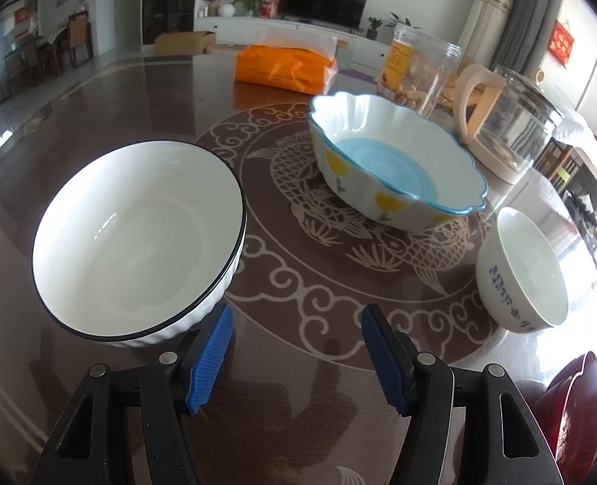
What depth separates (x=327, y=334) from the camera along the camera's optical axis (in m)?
0.140

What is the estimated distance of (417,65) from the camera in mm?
284

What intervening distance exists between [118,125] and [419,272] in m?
0.353

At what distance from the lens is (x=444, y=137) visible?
230 mm

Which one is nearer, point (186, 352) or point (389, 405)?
point (186, 352)

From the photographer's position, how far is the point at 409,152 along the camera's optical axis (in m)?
0.255

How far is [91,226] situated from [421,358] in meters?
0.177

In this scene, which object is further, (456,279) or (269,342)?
(456,279)

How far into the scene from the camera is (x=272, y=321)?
0.139 metres

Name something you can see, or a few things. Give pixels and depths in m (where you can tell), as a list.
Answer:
- dark red dish (575, 414)
- orange tissue pack (286, 65): 0.303 m
- glass kettle (509, 121)

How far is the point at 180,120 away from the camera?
0.799 ft

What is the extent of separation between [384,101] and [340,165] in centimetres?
15.3

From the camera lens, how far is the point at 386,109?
247mm

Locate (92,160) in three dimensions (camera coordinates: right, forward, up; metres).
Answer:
(-0.212, 0.189, 0.085)

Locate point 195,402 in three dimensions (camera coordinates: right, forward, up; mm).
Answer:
(-31, 61, -48)

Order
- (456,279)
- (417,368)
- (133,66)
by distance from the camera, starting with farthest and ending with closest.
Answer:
(133,66) → (456,279) → (417,368)

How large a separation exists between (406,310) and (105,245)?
0.196m

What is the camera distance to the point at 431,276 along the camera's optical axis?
0.583 ft
